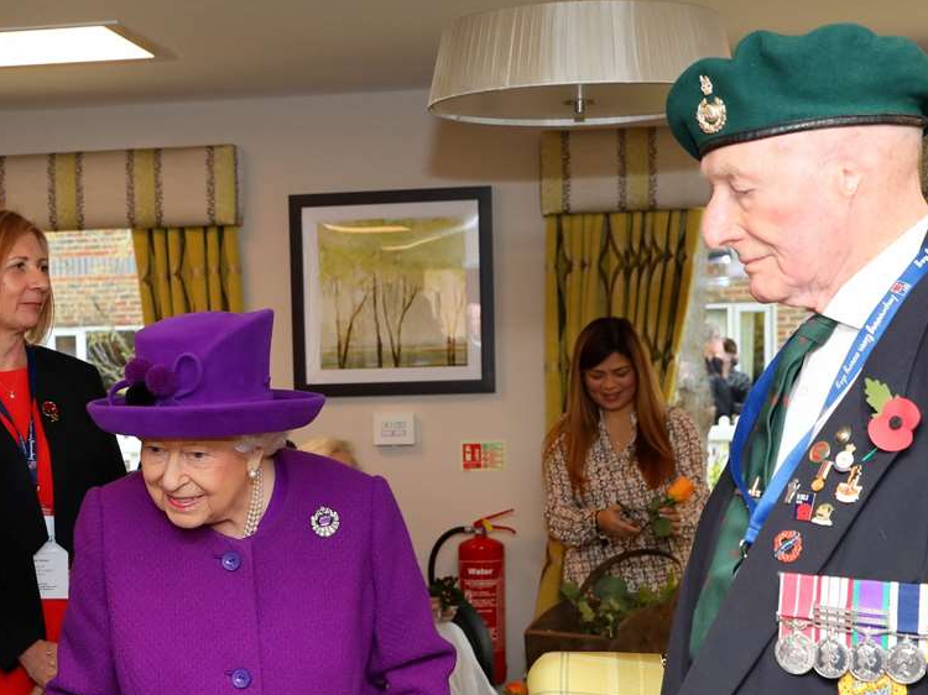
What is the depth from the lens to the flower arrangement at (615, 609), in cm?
466.8
